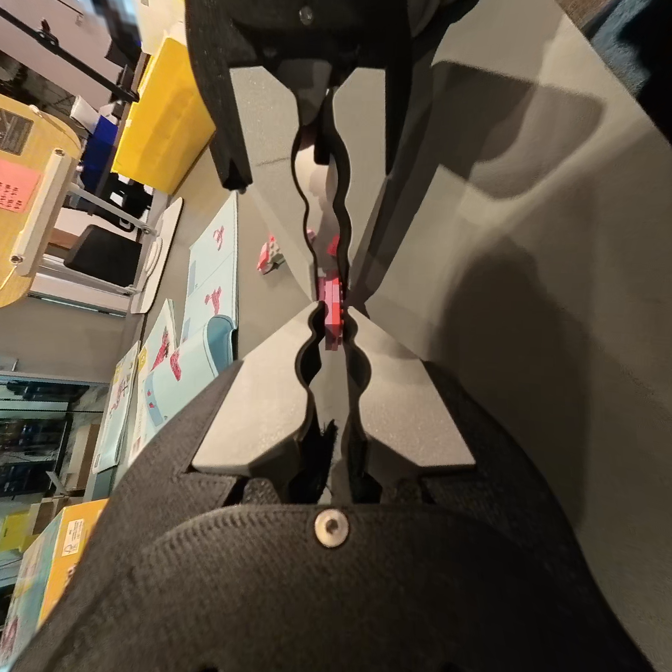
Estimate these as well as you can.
The real-world distance between pixel <547, 247> and pixel <525, 240> is approximately 0.9 cm.
Pixel <525, 240> lies at roughly 11.6 cm from the camera.
Weighing pixel <279, 370> against pixel <45, 84> for camera distance, the nearer is pixel <279, 370>.
The offset in depth of pixel <40, 561> relative to pixel <108, 539> is 24.6 cm.
